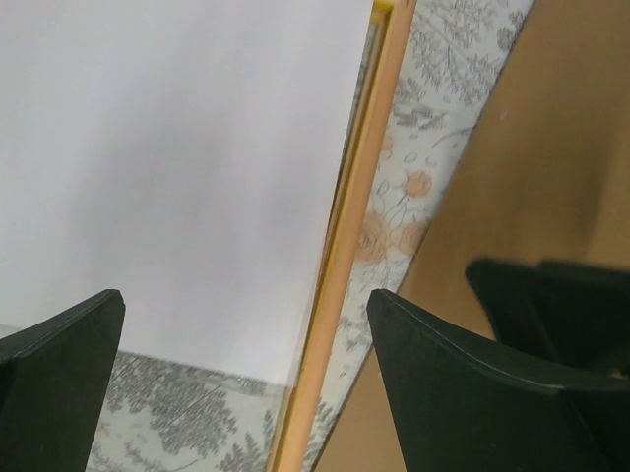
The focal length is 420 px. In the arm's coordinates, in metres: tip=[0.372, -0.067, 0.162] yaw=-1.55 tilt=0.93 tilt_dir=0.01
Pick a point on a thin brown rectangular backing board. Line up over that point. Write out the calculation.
Thin brown rectangular backing board: at (557, 194)
Spot straight below the gripper: (249, 279)
Error right in the image: about 0.216 m
Error up in the image: about 0.061 m
Image right, in the arm's axes = (cos(yaw), sin(yaw)) = (cos(-1.55), sin(-1.55)) = (0.021, -1.000)
Image up, in the arm's axes = (-sin(yaw), cos(yaw)) = (1.000, 0.021)
Move = error right * image right + error up * image up = 0.216 * (0.021, -1.000) + 0.061 * (1.000, 0.021) = (0.066, -0.215) m
Goal = tip + move = (0.372, -0.067) + (0.066, -0.215) = (0.438, -0.282) m
Distance to move = sqrt(0.066^2 + (-0.215)^2) = 0.225 m
Lined up to begin with (within 0.02 m)? 0.225 >= 0.02, so no
